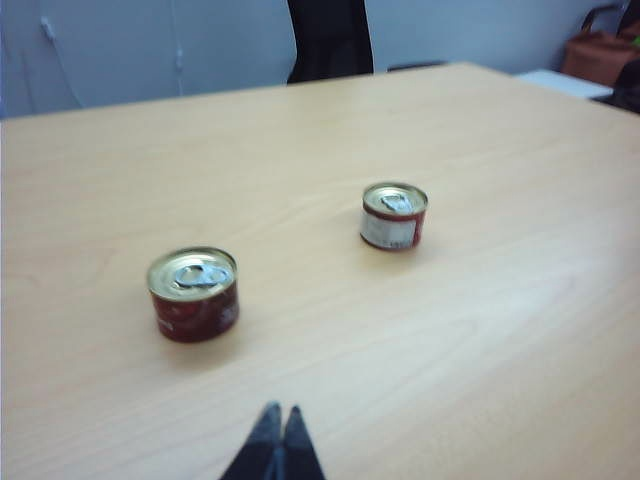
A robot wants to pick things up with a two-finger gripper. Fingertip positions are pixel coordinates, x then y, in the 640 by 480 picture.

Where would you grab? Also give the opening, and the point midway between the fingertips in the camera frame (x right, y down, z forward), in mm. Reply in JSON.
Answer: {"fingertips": [[348, 220], [435, 230]], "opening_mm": 76, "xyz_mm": [55, -14, 398]}

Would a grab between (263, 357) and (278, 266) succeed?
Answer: No

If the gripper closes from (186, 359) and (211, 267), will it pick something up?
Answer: Yes

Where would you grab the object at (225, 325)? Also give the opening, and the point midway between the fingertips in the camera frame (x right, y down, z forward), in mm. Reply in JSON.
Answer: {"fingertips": [[137, 320], [255, 296]], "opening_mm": 76, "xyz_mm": [-86, 44, 301]}

